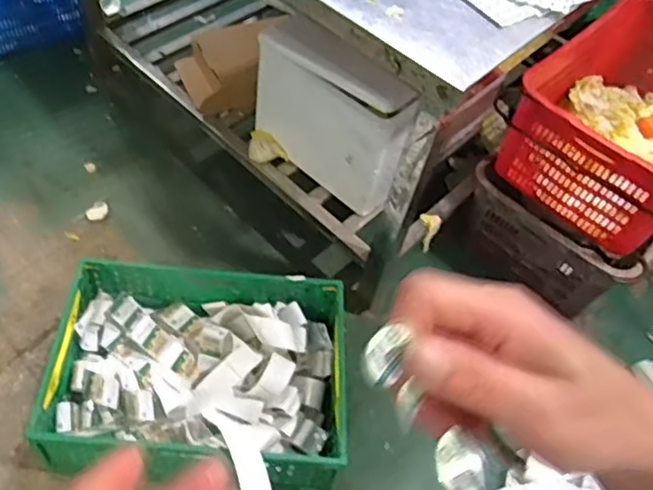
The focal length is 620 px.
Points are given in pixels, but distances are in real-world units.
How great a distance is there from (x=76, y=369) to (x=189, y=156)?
0.74 meters

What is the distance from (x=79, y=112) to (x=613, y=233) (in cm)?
151.0

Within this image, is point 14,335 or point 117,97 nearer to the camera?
point 14,335

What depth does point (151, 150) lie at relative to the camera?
6.004 ft

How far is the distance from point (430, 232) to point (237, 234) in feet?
1.63

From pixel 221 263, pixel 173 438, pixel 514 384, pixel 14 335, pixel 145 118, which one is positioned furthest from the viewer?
pixel 145 118

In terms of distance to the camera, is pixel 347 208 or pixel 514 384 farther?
pixel 347 208

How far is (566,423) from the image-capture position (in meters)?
0.24

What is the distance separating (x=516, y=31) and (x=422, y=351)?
3.116 feet

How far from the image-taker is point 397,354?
0.753ft

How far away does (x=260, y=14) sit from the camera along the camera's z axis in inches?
78.33

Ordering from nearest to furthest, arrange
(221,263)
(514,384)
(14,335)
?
1. (514,384)
2. (14,335)
3. (221,263)

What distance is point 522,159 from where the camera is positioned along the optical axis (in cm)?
144.7

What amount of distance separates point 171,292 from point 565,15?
0.99 m

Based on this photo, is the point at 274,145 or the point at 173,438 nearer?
the point at 173,438

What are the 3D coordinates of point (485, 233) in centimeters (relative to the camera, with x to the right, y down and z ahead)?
(39.6, -3.6, 161.7)

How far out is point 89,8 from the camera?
1.75 metres

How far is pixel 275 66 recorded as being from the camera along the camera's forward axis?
55.41 inches

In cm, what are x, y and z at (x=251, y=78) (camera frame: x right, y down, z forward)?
(-20.7, -45.8, 163.7)

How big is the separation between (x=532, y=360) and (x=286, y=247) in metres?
1.51

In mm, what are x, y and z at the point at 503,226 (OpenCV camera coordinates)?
(427, -52, 1562)

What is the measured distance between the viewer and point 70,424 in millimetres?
1294

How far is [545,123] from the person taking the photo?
1.34m
